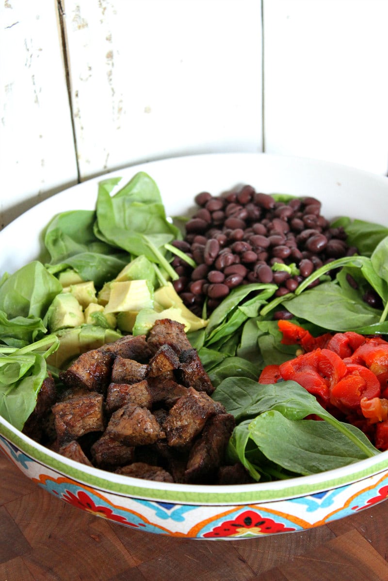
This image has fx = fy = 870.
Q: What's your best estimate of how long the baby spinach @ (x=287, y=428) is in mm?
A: 79
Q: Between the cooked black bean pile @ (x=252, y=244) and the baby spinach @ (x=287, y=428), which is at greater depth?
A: cooked black bean pile
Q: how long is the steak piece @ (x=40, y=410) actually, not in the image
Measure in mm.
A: 32
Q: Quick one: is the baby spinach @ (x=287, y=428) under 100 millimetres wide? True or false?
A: true
